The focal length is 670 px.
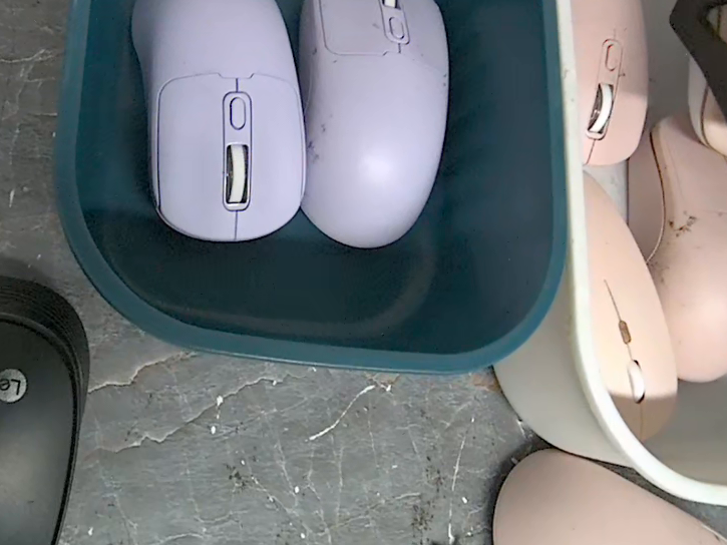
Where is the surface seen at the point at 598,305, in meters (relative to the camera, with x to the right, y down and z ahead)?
(0.086, 0.010, 0.289)

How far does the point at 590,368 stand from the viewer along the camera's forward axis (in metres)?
0.235

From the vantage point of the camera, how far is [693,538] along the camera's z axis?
0.282m

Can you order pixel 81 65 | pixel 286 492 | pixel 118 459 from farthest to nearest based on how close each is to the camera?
pixel 286 492, pixel 118 459, pixel 81 65

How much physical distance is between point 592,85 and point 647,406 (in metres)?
0.121

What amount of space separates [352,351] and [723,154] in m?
0.200

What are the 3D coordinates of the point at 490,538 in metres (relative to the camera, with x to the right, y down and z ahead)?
(0.045, 0.095, 0.286)

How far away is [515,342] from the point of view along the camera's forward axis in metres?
0.226

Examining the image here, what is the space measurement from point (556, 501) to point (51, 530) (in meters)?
0.180

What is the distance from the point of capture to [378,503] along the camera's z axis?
0.267 metres

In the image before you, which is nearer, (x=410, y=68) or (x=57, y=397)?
(x=57, y=397)

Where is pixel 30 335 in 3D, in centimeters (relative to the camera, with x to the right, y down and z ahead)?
(-10.3, 1.9, 19.4)

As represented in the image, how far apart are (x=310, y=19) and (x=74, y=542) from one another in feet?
0.653

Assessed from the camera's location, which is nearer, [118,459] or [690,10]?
[118,459]

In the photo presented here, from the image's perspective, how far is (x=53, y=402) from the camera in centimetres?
19.5

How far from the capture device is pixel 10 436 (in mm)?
187

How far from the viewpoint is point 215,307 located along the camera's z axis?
0.804 ft

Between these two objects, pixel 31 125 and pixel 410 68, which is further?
pixel 410 68

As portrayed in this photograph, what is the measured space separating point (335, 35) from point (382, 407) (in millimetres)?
135

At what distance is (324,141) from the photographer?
0.252m

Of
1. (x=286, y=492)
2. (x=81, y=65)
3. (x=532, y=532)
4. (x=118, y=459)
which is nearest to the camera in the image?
(x=81, y=65)

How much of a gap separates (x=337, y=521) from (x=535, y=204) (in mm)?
127

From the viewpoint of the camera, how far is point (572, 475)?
11.08 inches
